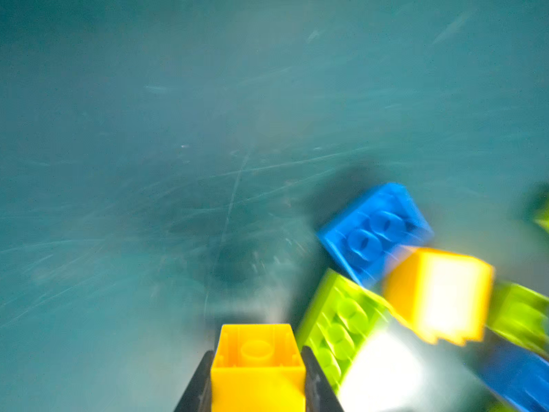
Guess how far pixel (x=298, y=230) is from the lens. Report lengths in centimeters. 15.2 centimeters.
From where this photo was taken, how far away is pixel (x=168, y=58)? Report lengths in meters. 0.141 meters.
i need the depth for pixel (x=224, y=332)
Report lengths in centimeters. 9.5 centimeters.
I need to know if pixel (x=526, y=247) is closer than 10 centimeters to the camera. No.
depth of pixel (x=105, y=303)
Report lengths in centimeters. 13.7 centimeters.
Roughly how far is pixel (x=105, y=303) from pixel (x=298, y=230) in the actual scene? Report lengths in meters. 0.133 meters.
